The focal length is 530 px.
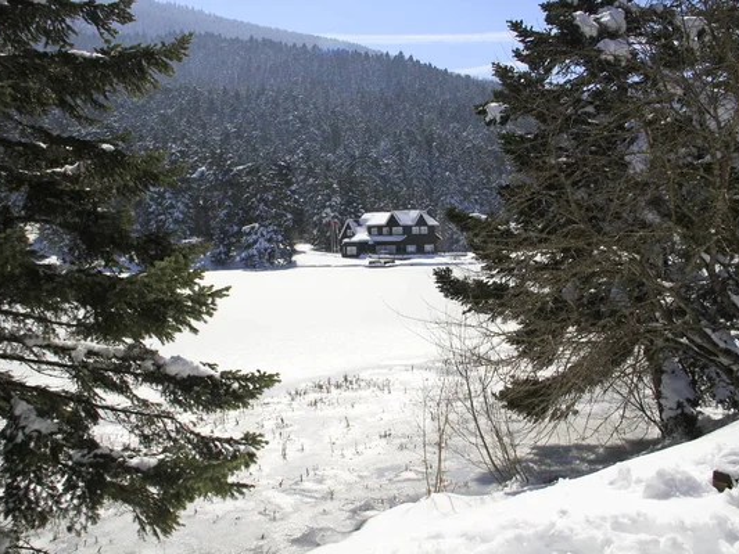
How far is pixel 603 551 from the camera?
3.37 m

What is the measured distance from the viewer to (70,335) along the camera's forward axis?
182 inches

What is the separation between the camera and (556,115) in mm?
7197

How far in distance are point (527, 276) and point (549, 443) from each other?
197 inches

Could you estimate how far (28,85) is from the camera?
407cm

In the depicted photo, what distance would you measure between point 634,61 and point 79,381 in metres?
7.18

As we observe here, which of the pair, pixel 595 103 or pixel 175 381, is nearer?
pixel 175 381

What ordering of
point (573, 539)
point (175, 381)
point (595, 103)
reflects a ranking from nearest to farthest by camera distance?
point (573, 539) < point (175, 381) < point (595, 103)

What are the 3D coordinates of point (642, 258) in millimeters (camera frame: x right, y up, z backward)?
(3330, 228, -6611)

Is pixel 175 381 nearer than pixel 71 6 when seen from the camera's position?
Yes

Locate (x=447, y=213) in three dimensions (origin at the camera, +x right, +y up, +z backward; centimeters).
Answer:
(139, 114, -966)

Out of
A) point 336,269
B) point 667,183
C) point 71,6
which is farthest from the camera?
point 336,269

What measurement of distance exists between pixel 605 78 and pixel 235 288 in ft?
123

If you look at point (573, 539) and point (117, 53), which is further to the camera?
point (117, 53)

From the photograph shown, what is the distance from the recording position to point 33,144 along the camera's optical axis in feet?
16.0

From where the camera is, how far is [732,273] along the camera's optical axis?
7.64 meters

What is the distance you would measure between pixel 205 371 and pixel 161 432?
80 cm

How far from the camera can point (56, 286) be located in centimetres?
357

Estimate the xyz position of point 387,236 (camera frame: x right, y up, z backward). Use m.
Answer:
(2.56, 5.89, -76.98)

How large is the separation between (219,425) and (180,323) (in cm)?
825

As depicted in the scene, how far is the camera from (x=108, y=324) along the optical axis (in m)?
3.85

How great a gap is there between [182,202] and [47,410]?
210 feet

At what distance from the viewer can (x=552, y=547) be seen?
3.46 meters
